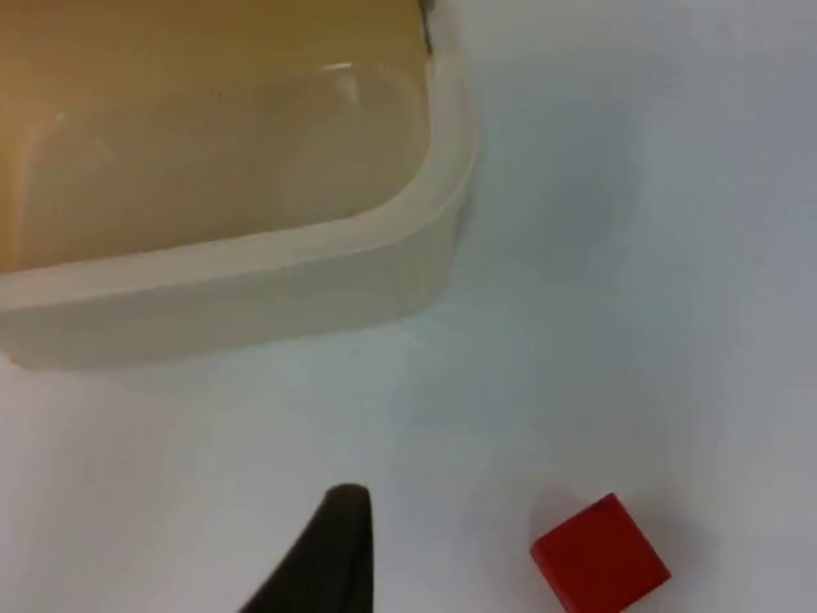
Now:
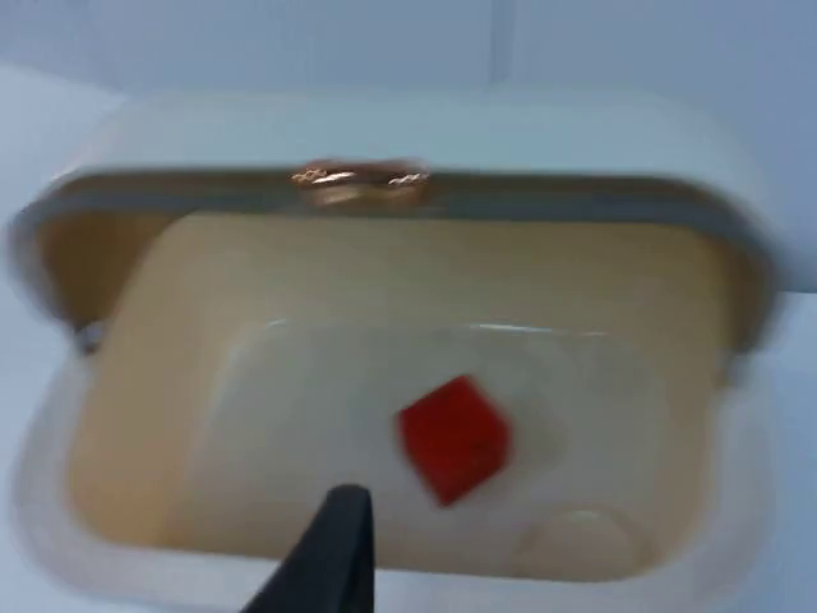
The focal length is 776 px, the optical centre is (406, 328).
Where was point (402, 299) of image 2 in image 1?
[174, 55]
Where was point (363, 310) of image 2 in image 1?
[141, 76]
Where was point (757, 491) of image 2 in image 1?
[460, 122]
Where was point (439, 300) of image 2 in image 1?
[209, 50]
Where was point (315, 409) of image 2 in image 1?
[118, 177]
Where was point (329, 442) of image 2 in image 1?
[138, 202]
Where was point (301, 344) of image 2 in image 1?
[91, 122]
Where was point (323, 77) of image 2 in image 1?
out of view
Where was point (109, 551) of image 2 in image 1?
out of view
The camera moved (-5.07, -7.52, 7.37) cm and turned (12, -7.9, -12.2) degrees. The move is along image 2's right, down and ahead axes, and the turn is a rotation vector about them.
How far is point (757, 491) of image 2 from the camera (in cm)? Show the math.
Same point in image 1: (460, 122)
Lens distortion: small
Corrected for the turn = (460, 122) rotated by (-12, 7.9, 12.2) degrees = (591, 313)
Shift in y = 313 - 491 = -178 px
Pixels from centre = 313 - 328 = -15 px
Depth = (focal length * move down - pixels from centre * move ahead) / shift = (776 * (-7.52) - (-15) * 7.37) / (-178) = (-5835.52 - (-110.55)) / (-178) = -5724.97 / (-178) = 32.2 cm
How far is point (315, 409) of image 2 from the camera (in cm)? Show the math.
Same point in image 1: (118, 177)
Lens distortion: small
Corrected for the turn = (118, 177) rotated by (-12, 7.9, 12.2) degrees = (258, 300)
Shift in y = 300 - 409 = -109 px
Pixels from centre = 300 - 328 = -28 px
Depth = (focal length * move down - pixels from centre * move ahead) / shift = (776 * (-7.52) - (-28) * 7.37) / (-109) = (-5835.52 - (-206.36)) / (-109) = -5629.16 / (-109) = 51.6 cm
